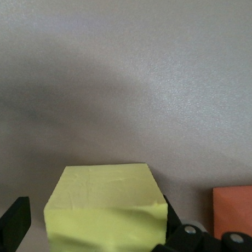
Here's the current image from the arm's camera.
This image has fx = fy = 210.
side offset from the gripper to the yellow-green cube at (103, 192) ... 0.8 cm to the right
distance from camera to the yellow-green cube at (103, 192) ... 12.2 cm
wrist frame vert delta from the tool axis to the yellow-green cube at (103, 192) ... 2.4 cm up
